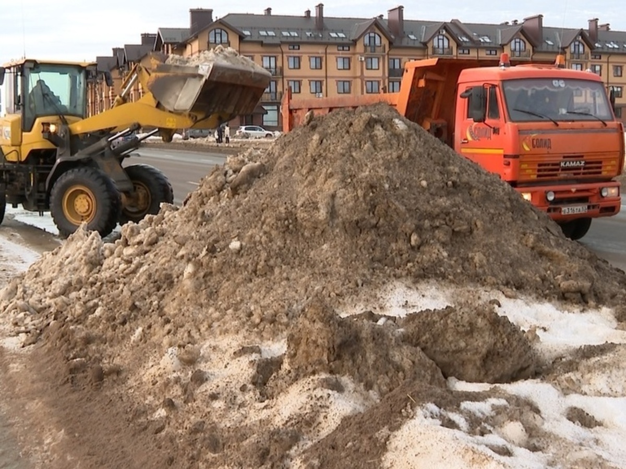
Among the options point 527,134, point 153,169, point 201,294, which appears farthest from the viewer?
point 153,169

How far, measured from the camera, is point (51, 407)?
5035mm

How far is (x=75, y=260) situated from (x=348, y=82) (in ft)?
211

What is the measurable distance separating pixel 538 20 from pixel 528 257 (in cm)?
7025

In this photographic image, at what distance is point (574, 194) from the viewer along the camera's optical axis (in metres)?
9.69

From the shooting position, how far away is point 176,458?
4.15 metres

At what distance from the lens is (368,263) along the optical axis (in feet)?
19.2

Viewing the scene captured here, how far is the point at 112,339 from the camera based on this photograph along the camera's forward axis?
18.8 feet

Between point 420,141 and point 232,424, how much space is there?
12.1 feet

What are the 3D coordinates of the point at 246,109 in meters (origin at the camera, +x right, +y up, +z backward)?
(-1.03, 1.93, -11.70)

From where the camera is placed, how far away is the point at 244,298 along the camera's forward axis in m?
5.60

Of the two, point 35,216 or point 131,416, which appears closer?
point 131,416

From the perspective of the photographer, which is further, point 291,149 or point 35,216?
point 35,216

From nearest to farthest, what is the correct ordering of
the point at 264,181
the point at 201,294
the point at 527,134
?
1. the point at 201,294
2. the point at 264,181
3. the point at 527,134

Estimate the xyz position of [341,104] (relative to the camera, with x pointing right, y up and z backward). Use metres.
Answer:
(0.43, 1.96, -11.41)

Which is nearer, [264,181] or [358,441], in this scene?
[358,441]

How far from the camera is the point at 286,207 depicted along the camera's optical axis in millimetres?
6297

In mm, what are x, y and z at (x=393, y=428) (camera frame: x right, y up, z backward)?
(408, -984, -3830)

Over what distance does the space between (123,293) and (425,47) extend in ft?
220

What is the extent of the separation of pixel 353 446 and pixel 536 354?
1.72 metres

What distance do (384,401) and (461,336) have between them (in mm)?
907

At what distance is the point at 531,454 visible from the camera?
365 cm

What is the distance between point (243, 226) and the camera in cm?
628
